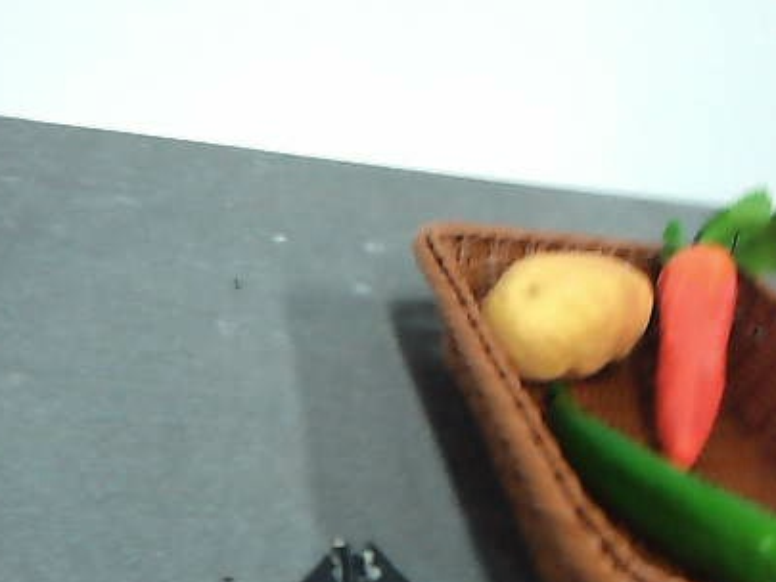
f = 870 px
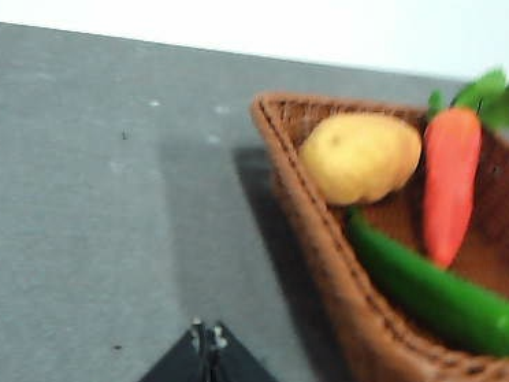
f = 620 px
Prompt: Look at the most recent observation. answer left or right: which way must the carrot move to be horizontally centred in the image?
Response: Left.

